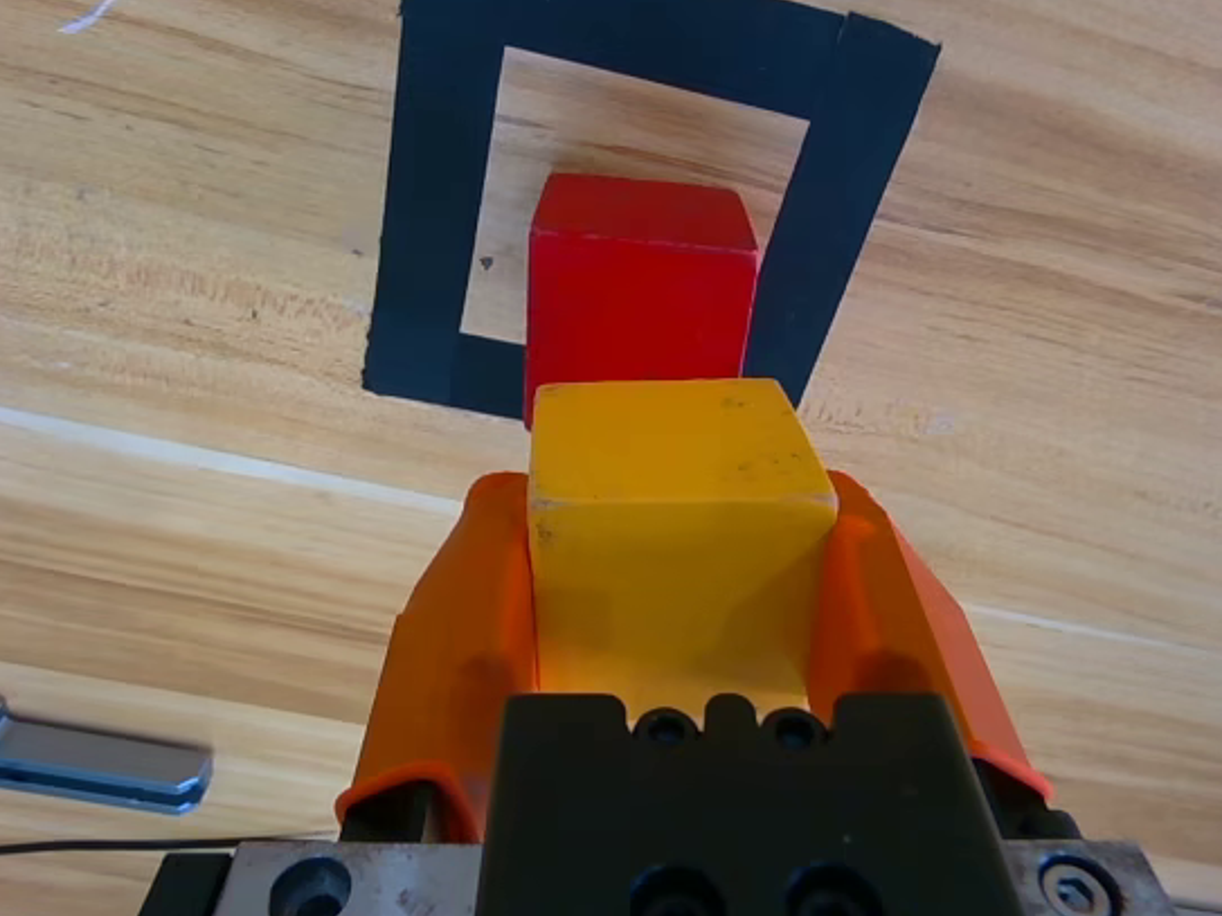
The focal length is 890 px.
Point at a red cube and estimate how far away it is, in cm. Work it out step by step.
Position in the image: (642, 300)
Edges: (526, 297), (754, 303)
Size in the image = √((754 - 526)² + (303 - 297)²) = 228 px
Real size ≈ 3.9 cm
Depth = focal length · real size / size in the image = 890 · 3.9 / 228 = 15.2 cm
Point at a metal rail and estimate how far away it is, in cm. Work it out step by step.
Position in the image: (57, 750)
Edges: (51, 796), (63, 723)
Size in the image = √((63 - 51)² + (796 - 723)²) = 74 px
Real size ≈ 2.2 cm
Depth = focal length · real size / size in the image = 890 · 2.2 / 74 = 26.5 cm
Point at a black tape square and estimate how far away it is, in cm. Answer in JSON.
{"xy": [439, 165], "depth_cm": 18.3}
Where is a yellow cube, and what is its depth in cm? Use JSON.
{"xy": [676, 514], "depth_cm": 12.0}
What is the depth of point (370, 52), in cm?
17.1
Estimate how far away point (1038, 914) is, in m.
0.07
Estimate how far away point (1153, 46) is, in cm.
16.9
